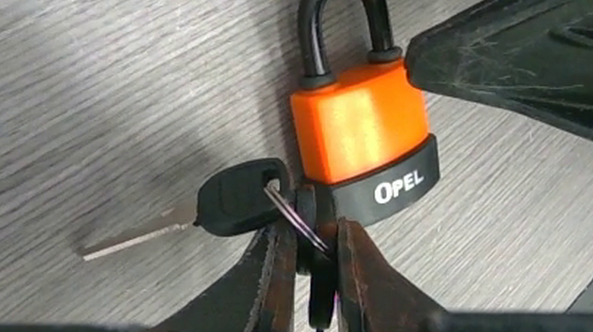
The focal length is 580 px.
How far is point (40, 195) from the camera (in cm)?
13.0
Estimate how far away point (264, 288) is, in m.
0.095
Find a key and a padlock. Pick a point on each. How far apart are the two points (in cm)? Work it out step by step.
Key: at (232, 202), depth ≈ 13.6 cm
Padlock: at (368, 148), depth ≈ 16.2 cm
Difference in the image plane ≈ 3.6 cm
Depth difference = 16.2 - 13.6 = 2.6 cm
Total distance = sqrt(difference in the image plane^2 + depth difference^2) = sqrt(3.6^2 + 2.6^2) = 4.4 cm
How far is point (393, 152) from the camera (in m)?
0.168
